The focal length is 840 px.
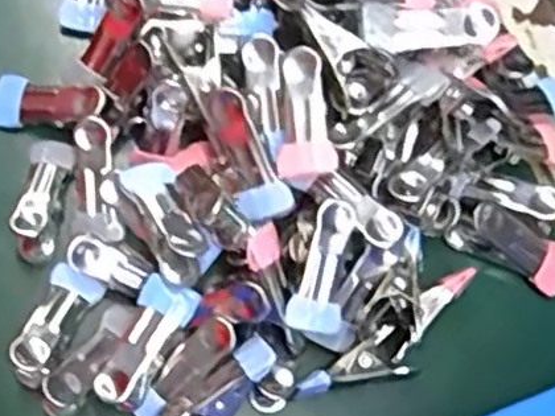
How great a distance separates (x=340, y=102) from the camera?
0.341 metres

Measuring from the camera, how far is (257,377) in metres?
0.316

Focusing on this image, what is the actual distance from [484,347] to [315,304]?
3.32 inches

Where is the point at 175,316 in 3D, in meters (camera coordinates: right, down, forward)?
(-0.040, 0.042, 0.323)

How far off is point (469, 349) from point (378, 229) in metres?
0.074

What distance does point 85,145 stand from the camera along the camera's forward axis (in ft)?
1.128

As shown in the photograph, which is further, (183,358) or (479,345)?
(479,345)

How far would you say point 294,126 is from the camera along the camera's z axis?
335mm

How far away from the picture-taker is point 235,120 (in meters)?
0.327

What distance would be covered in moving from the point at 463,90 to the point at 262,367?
5.13 inches

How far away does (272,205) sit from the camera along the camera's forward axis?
332 millimetres

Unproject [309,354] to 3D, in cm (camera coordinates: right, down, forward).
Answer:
(1.3, 5.9, 34.0)

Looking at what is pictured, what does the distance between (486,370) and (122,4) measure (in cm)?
21.4

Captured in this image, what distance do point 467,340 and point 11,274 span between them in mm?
196

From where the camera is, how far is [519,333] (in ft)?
1.197

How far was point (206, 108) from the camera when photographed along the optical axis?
33.2 cm

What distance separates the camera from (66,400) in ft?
1.072

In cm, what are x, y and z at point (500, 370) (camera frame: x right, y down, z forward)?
(9.2, 6.8, 36.0)

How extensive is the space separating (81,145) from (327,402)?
14.7 centimetres
